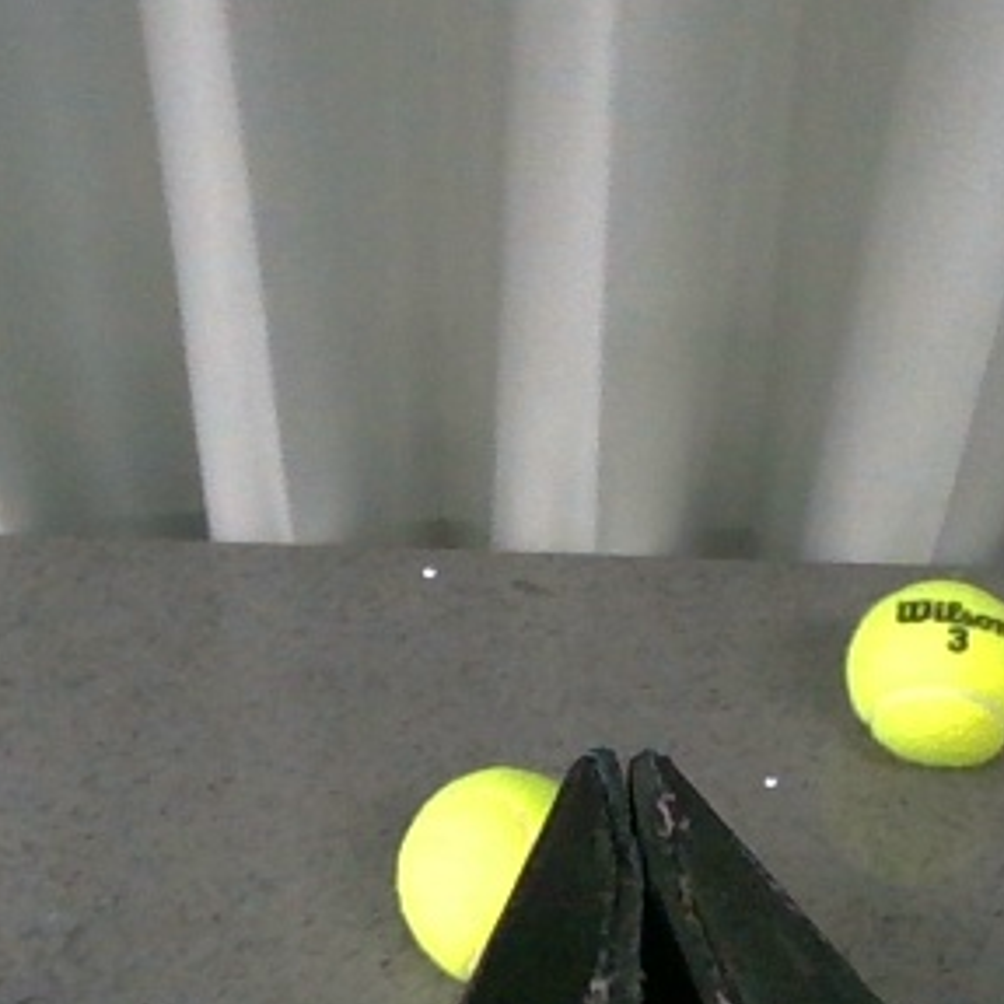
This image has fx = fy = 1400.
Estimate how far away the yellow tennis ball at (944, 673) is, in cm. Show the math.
Actual span ≈ 6.7 cm
Edge pixels: (944, 582), (944, 764)
Apparent span = 764 − 582 = 182 px
Distance from the camera = focal length × actual span ÷ apparent span = 1400 × 6.7 ÷ 182 = 51.5 cm
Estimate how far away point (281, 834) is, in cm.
49.6
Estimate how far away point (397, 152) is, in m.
0.549
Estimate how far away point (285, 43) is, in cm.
50.9
